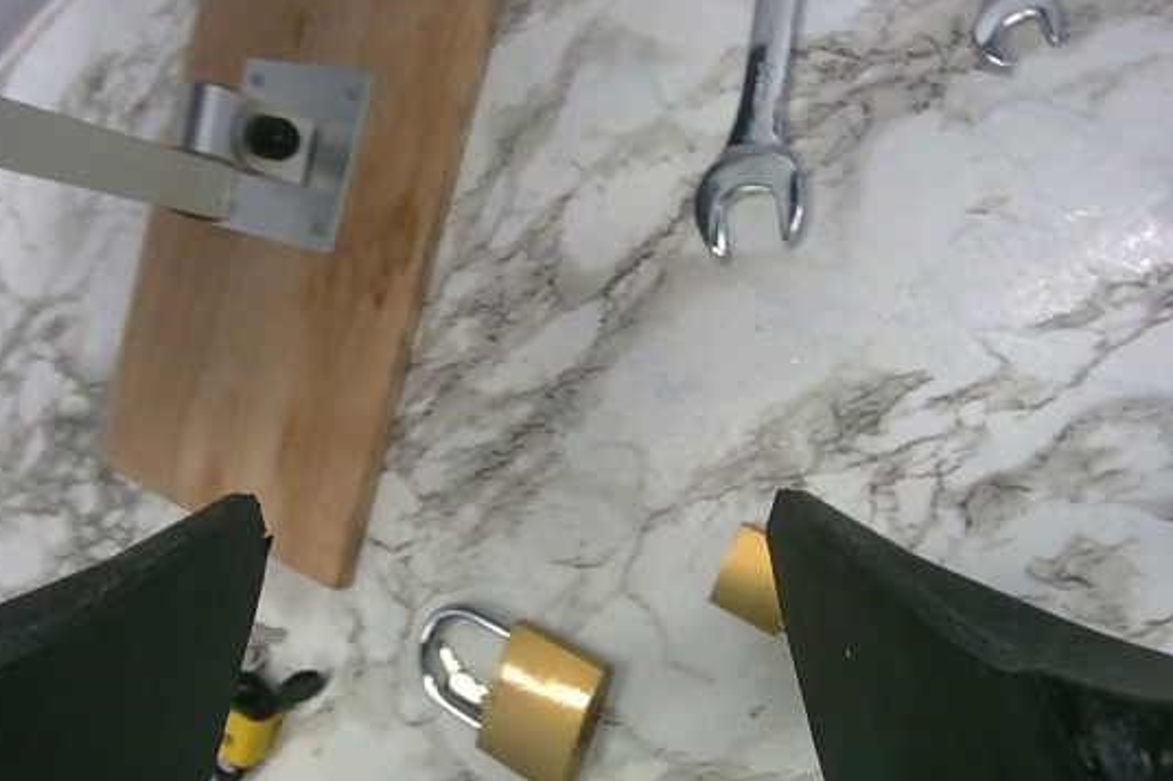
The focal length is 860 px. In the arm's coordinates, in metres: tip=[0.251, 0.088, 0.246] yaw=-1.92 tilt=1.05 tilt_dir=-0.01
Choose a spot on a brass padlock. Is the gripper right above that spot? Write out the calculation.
Brass padlock: at (532, 716)
Where the gripper would land: (826, 491)
Offset right in the picture ≈ -0.130 m
Offset up in the picture ≈ -0.102 m
Picture right, in the arm's axes = (cos(yaw), sin(yaw)) = (cos(-1.92), sin(-1.92)) = (-0.342, -0.940)
Picture up, in the arm's axes = (-sin(yaw), cos(yaw)) = (0.940, -0.342)
Move = offset right × picture right + offset up × picture up = -0.130 × (-0.342, -0.940) + (-0.102) × (0.940, -0.342) = (-0.051, 0.157) m
New position = tip + move = (0.251, 0.088) + (-0.051, 0.157) = (0.200, 0.245) m
Length of the move = √((-0.051)² + 0.157²) = 0.165 m
Lined up (within 0.02 m)? 0.165 ≥ 0.02, so no
